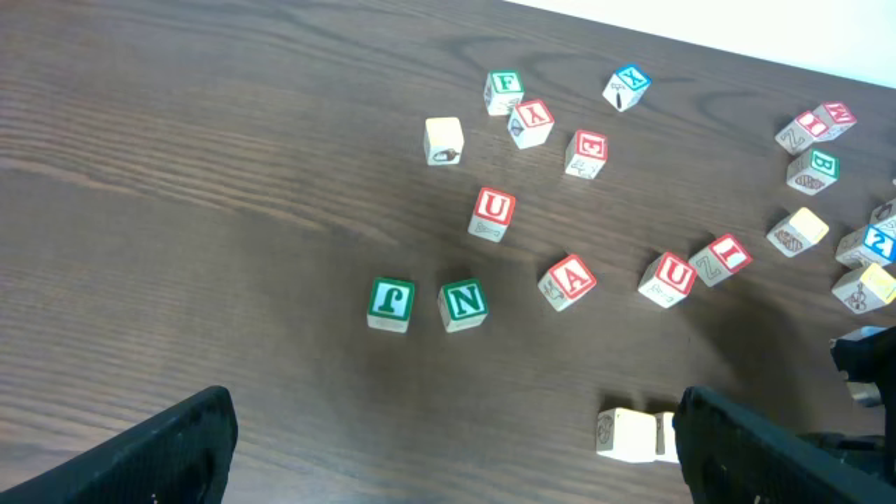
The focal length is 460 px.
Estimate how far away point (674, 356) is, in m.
0.372
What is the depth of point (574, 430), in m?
0.337
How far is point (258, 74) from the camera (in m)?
0.444
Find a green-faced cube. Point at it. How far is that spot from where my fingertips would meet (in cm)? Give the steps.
Where the fingertips would meet: at (446, 413), depth ≈ 9.5 cm
Green-faced cube: at (389, 307), depth ≈ 32.8 cm
Ahead = object depth - fingertip depth = 32.8 - 9.5 = 23.3 cm
Right of the fingertips ≈ -4.3 cm
Down from the fingertips ≈ 0.5 cm
Straight-line distance = √(ahead² + right² + down²) = √(23.3² + (-4.3)² + 0.5²) = 23.7 cm
